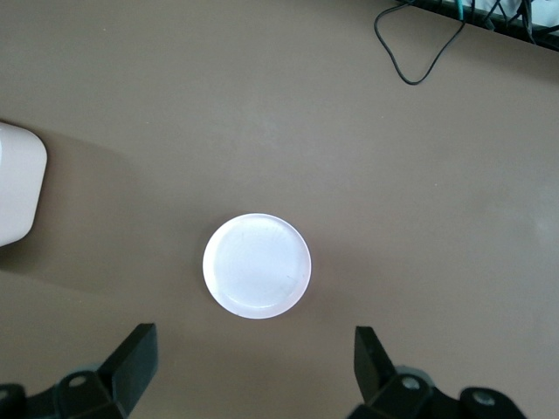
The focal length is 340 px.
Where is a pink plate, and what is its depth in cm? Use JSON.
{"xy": [256, 265], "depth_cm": 59.6}
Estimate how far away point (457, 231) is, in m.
0.597
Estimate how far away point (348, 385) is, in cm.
62.3
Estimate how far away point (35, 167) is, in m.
0.539
